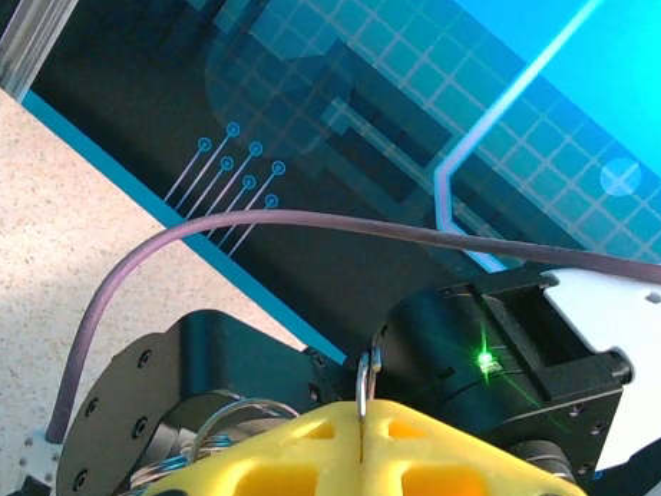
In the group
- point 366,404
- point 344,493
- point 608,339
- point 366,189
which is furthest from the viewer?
point 366,189

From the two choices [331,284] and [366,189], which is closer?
[366,189]

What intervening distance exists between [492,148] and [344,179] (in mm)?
177

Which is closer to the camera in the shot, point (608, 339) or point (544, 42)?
point (608, 339)

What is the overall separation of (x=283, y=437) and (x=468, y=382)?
0.12 metres

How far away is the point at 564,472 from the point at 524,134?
1.664ft

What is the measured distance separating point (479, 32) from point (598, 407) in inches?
20.28

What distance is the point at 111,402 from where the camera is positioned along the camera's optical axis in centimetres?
18.4

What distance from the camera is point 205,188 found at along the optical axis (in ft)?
2.37

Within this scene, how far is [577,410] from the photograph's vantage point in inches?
6.90

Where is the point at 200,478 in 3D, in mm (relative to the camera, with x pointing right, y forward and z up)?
(-16, 69, -28)

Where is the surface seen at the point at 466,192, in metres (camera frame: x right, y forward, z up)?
(0.160, 0.648, 0.065)

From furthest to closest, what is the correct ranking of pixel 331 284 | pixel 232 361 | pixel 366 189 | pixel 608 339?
pixel 331 284 > pixel 366 189 > pixel 608 339 > pixel 232 361

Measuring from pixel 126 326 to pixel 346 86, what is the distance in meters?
0.35

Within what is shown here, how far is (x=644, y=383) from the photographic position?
0.597ft

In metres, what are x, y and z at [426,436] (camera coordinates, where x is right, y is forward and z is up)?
(0.013, 0.078, -0.026)

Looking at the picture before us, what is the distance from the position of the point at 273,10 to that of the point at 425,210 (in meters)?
0.29

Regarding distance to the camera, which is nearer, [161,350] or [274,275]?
[161,350]

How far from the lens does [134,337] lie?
1.646ft

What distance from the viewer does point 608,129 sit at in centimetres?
59.3

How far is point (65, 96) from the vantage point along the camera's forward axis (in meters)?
0.73

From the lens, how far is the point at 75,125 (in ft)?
2.43

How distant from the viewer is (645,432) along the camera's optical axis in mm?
197
